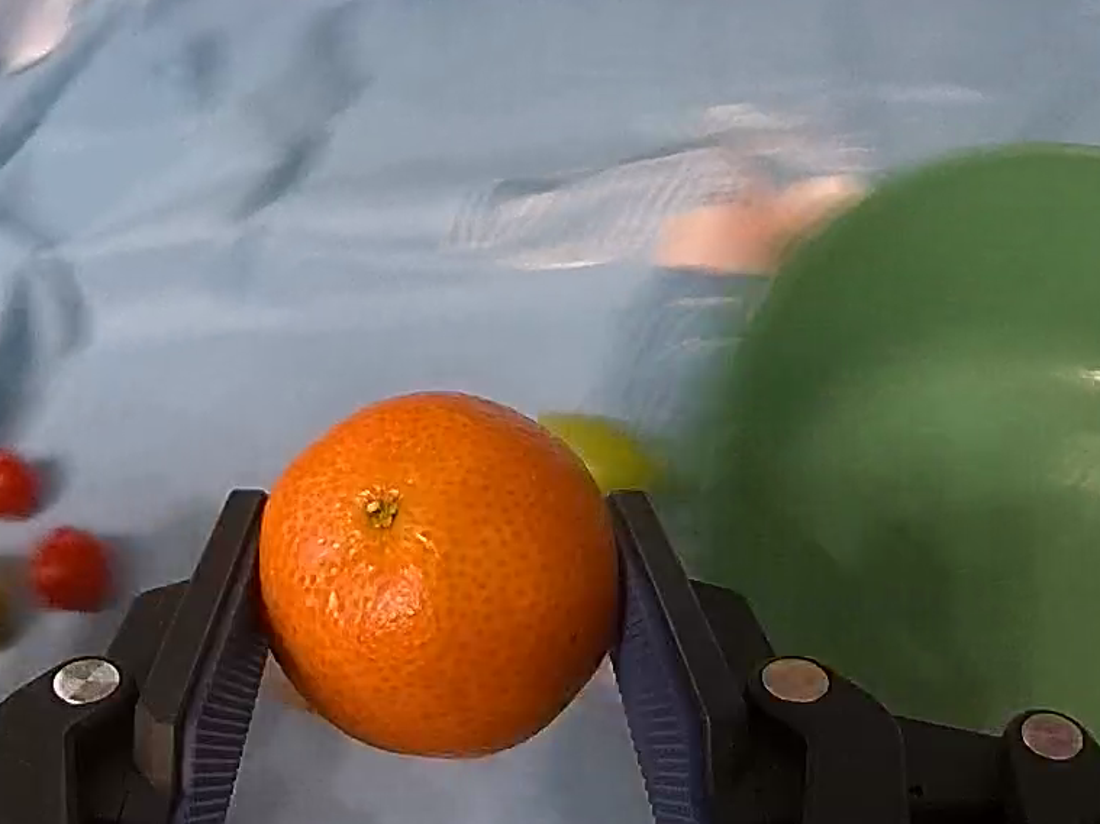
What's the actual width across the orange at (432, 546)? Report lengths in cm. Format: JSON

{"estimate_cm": 4.1}

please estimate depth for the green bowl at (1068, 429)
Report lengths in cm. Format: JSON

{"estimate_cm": 21.1}

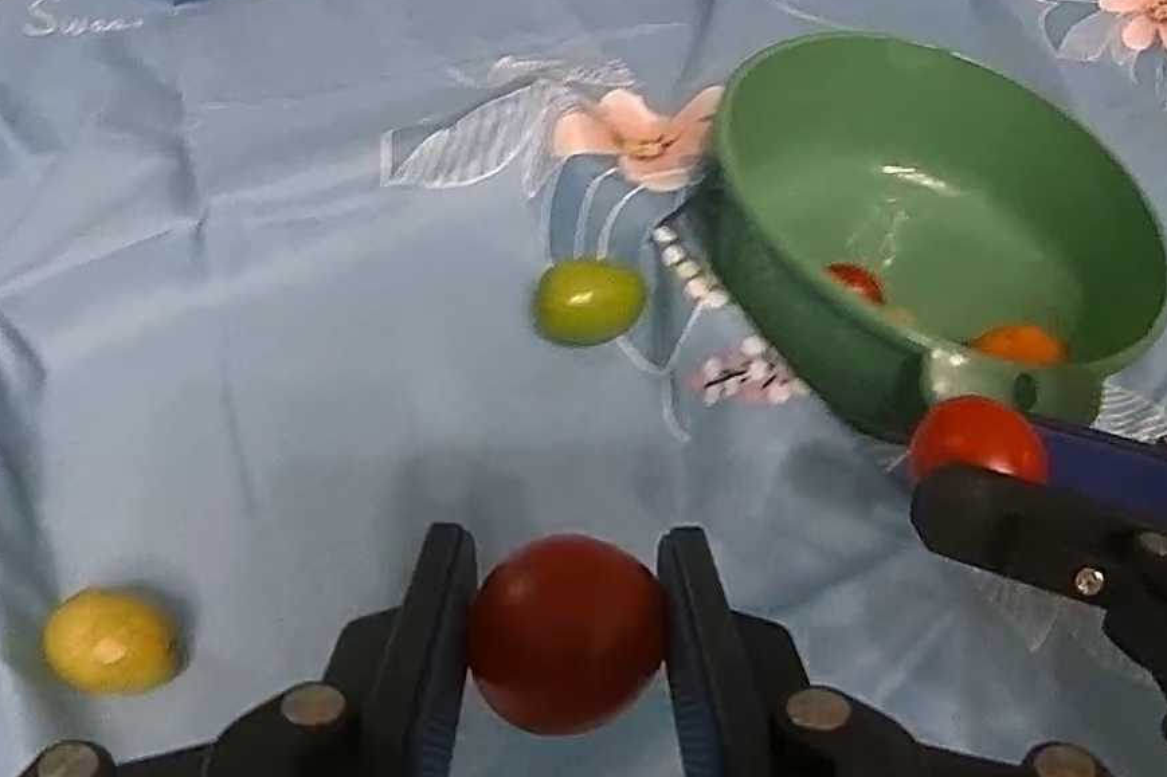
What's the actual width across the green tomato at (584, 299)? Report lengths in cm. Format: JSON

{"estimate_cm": 4.3}

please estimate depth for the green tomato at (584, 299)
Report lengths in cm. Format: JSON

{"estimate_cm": 31.0}

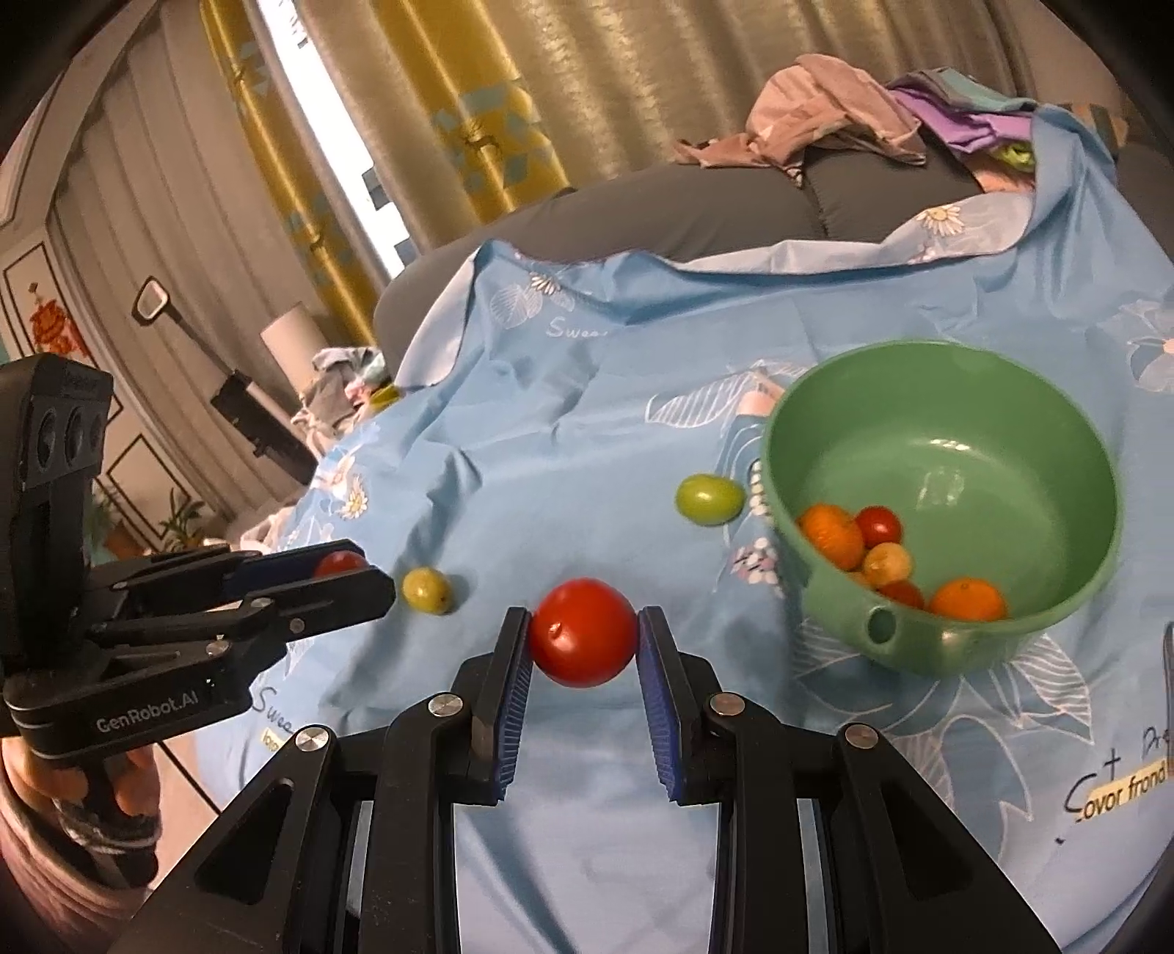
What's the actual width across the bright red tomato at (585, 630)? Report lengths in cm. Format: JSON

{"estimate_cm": 2.7}

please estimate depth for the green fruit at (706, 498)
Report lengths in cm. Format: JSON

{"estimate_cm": 27.6}

